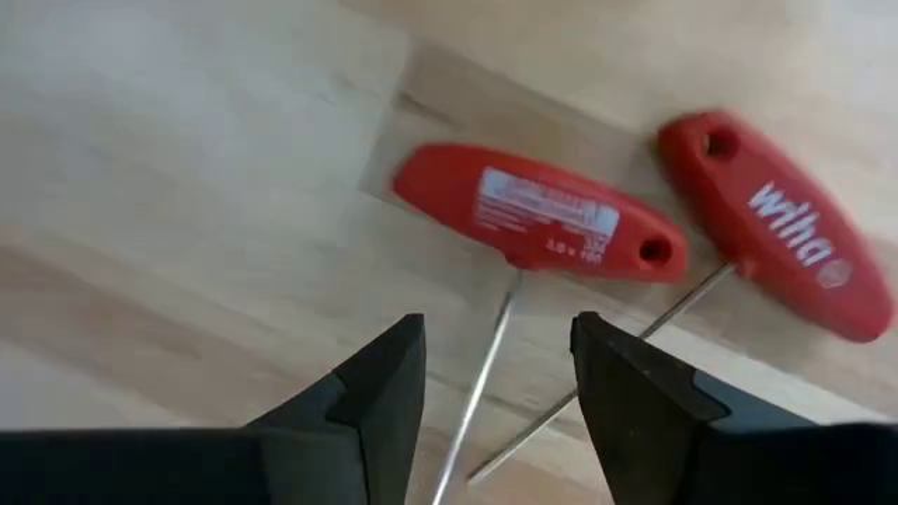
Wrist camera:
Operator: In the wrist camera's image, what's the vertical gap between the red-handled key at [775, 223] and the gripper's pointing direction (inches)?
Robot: up by 0.9
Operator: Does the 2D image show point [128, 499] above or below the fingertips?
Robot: below
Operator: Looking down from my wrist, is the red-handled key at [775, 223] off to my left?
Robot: no
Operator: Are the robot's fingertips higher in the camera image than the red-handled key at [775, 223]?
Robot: no
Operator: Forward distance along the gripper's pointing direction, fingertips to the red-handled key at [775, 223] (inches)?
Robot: 0.6
